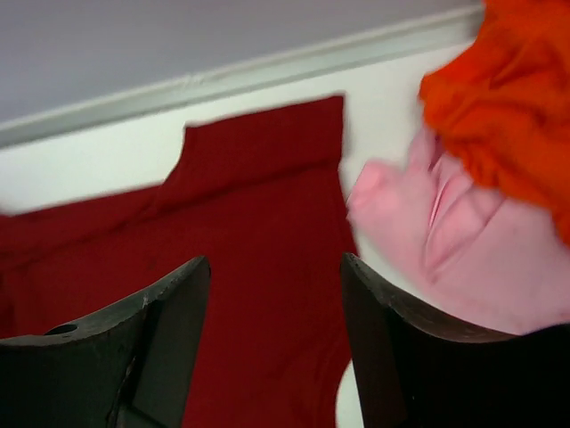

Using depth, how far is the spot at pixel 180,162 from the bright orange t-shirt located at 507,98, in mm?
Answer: around 320 mm
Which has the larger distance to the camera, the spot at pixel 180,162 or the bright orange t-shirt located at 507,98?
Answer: the spot at pixel 180,162
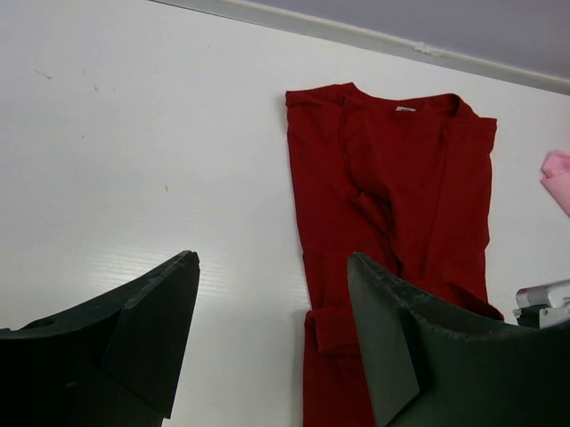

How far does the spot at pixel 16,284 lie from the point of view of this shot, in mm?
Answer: around 334 mm
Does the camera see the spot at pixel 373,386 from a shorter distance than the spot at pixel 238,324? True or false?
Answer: true
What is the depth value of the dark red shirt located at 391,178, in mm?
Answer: around 425 mm
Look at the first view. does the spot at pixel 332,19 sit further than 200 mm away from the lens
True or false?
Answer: true
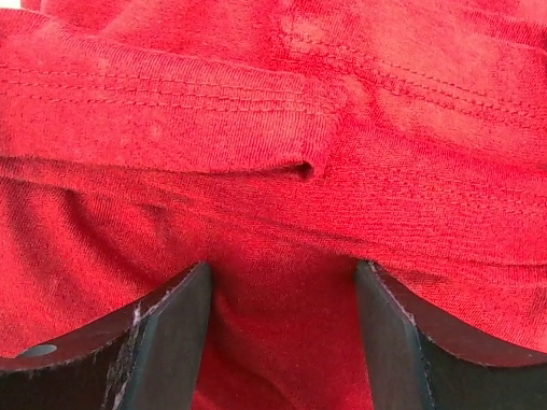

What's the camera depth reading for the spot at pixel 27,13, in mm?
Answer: around 132 mm
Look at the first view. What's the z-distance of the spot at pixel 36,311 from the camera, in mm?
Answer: around 460 mm
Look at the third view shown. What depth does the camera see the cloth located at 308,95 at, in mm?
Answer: around 128 mm
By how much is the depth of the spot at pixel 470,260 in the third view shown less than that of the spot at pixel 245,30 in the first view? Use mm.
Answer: 218 mm
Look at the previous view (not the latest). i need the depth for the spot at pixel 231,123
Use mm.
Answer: around 418 mm
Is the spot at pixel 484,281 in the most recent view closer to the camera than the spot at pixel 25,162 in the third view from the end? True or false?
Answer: true
